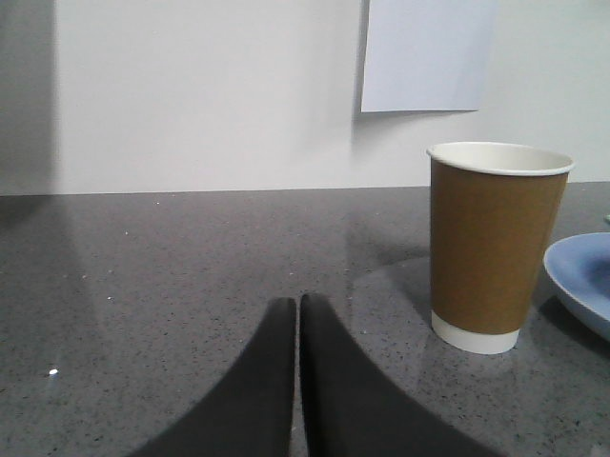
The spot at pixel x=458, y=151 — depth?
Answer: Roughly 34.1 cm.
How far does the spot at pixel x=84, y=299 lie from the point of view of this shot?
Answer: Roughly 38.4 cm.
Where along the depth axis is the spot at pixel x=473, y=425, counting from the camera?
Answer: Roughly 24.8 cm.
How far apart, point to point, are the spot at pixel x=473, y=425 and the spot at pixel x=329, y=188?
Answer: Roughly 47.6 cm.
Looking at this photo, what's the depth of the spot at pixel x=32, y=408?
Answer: Roughly 26.7 cm.
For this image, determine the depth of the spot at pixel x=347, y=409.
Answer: Roughly 7.0 cm.
